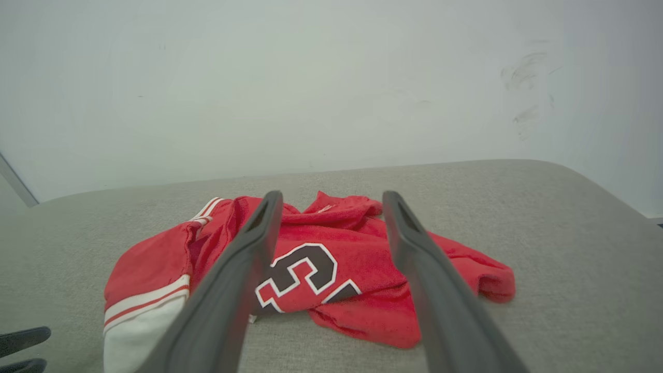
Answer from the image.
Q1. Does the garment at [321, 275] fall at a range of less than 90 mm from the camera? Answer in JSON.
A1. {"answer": false}

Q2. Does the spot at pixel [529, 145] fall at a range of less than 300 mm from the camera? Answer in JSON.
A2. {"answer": false}

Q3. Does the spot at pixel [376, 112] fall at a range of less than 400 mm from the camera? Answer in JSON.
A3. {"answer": false}

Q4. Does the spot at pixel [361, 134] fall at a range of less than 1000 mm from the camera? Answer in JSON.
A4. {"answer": true}

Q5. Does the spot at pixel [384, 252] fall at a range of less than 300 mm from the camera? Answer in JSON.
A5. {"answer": true}

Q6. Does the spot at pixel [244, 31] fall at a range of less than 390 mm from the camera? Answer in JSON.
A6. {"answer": false}

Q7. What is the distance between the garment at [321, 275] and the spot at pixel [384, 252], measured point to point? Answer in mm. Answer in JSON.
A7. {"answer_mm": 57}

